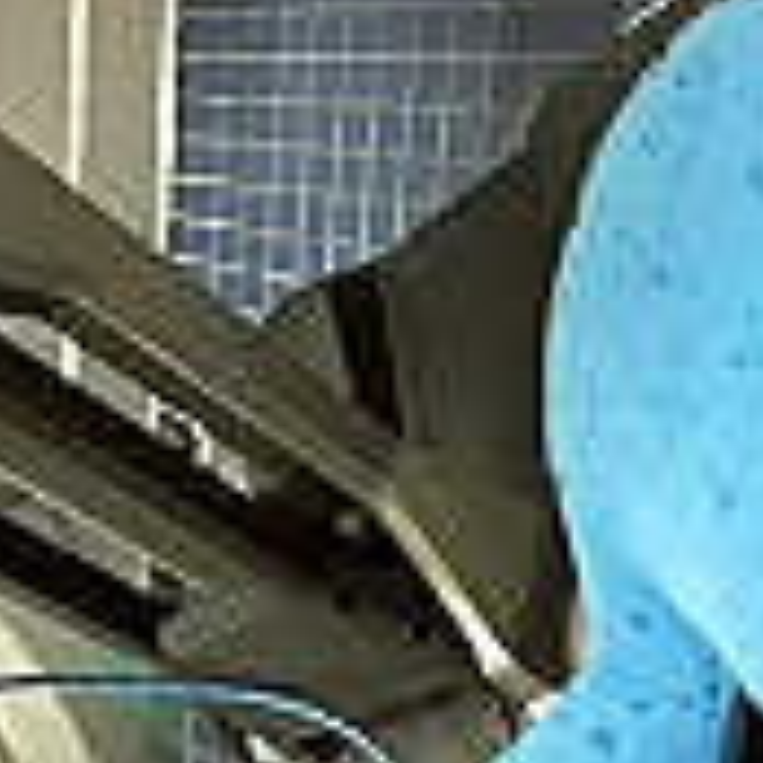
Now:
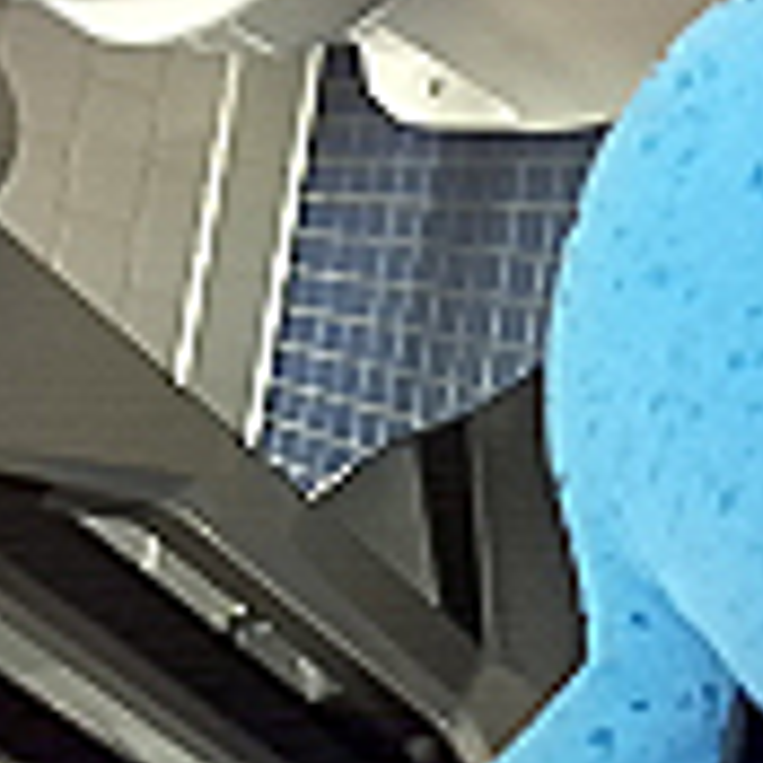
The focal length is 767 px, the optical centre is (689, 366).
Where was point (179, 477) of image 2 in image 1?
[88, 270]
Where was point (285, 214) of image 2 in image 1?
[165, 77]
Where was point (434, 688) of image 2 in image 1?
[363, 463]
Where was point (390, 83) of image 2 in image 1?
out of view
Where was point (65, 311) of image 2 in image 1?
out of view
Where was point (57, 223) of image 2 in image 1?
out of view
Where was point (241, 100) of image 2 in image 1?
out of view
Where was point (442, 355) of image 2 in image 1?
[354, 217]
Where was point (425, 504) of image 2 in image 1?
[347, 345]
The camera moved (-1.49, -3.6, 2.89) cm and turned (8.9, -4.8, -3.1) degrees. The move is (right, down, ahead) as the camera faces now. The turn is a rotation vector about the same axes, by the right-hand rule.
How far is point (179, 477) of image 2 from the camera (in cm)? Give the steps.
In image 1: (88, 270)
Lens distortion: small
Corrected for the turn = (88, 270) rotated by (-8.9, 4.8, 3.1) degrees = (193, 363)
Shift in y = 363 - 477 = -114 px
Pixels from centre = 363 - 366 = -3 px
Depth = (focal length * move down - pixels from centre * move ahead) / shift = (767 * (-3.6) - (-3) * 2.89) / (-114) = (-2761.2 - (-8.67)) / (-114) = -2752.53 / (-114) = 24.1 cm
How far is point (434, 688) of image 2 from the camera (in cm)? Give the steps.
In image 1: (363, 463)
Lens distortion: small
Corrected for the turn = (363, 463) rotated by (-8.9, 4.8, 3.1) degrees = (420, 566)
Shift in y = 566 - 688 = -122 px
Pixels from centre = 566 - 366 = 200 px
Depth = (focal length * move down - pixels from centre * move ahead) / shift = (767 * (-3.6) - 200 * 2.89) / (-122) = (-2761.2 - 578) / (-122) = -3339.2 / (-122) = 27.4 cm
